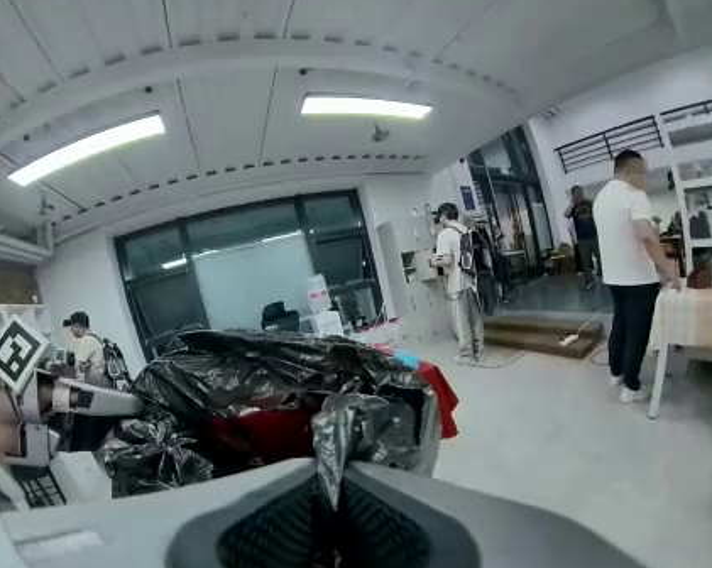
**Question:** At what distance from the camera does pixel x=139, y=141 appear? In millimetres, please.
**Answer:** 1782 millimetres

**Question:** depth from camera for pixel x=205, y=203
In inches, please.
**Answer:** 118 inches

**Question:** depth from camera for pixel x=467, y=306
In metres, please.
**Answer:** 2.70 metres

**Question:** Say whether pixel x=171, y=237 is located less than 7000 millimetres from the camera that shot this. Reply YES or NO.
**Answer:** YES

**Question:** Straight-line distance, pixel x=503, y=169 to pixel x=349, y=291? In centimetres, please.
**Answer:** 451 centimetres

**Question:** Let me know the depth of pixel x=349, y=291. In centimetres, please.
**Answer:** 390 centimetres

